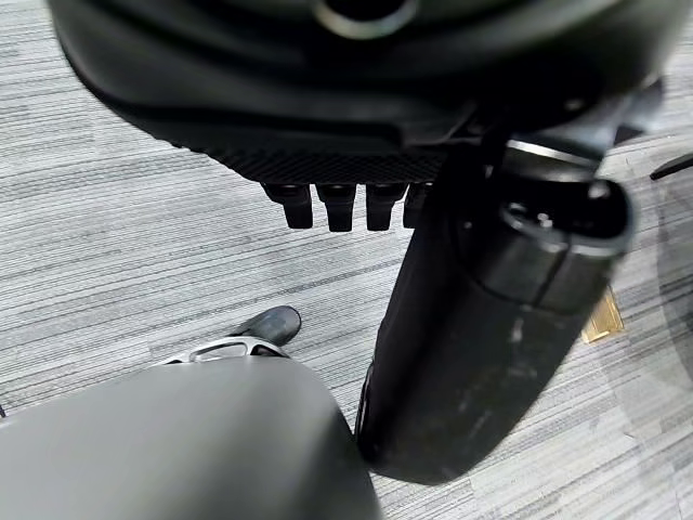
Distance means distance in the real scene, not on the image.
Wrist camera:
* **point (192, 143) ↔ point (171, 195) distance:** 608 mm.
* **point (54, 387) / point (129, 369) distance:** 110 mm.
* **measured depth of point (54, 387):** 516 mm.
